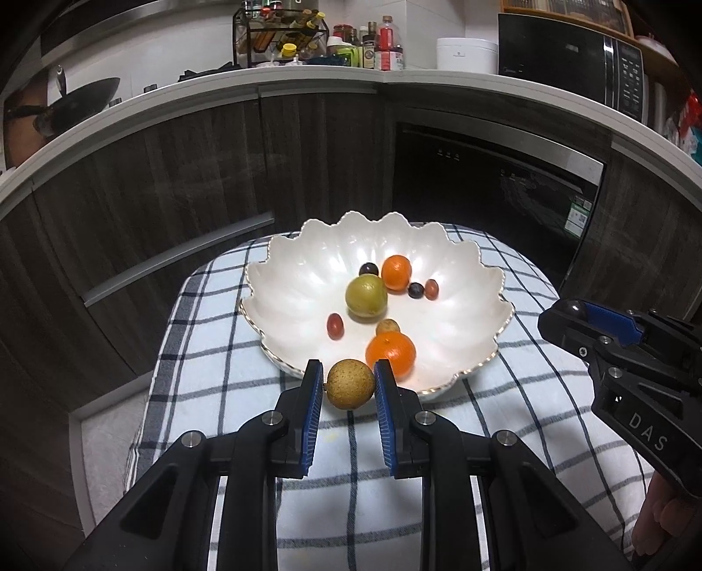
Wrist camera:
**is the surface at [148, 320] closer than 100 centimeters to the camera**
Yes

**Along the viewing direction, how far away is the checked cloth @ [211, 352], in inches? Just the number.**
10.8

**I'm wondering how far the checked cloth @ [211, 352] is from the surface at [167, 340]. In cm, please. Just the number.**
6.7

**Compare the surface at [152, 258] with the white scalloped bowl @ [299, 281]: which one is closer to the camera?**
white scalloped bowl @ [299, 281]

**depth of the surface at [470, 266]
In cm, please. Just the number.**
31.8

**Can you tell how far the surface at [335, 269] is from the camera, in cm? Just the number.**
37.0

